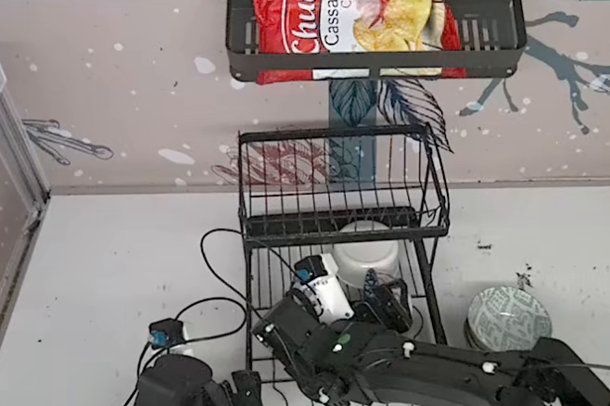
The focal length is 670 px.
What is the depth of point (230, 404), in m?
0.731
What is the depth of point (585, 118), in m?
1.172
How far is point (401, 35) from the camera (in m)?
0.890
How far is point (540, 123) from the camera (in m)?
1.199
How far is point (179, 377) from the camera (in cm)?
62.5
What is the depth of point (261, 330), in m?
0.766
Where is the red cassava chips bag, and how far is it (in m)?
(309, 0), 0.893 m
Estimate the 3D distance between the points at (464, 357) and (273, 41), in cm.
51.0
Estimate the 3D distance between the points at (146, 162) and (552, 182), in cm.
76.3
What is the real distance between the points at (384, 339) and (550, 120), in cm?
65.4
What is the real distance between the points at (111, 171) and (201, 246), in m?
0.567
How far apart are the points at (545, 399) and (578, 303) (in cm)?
51.4
